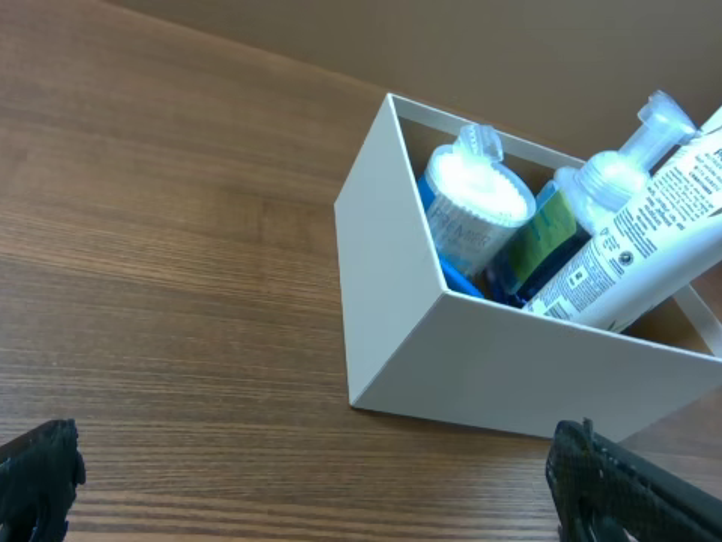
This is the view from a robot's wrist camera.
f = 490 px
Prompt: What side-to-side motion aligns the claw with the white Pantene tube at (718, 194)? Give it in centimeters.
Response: Probably 19.4 centimeters to the right.

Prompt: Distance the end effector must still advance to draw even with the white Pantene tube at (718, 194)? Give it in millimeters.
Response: Approx. 156 millimeters.

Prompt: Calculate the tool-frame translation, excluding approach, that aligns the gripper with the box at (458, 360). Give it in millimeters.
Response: The gripper should go 69 millimeters to the right and 72 millimeters down.

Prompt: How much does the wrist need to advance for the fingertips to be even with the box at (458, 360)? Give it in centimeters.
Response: Roughly 12.6 centimeters ahead of the tips.

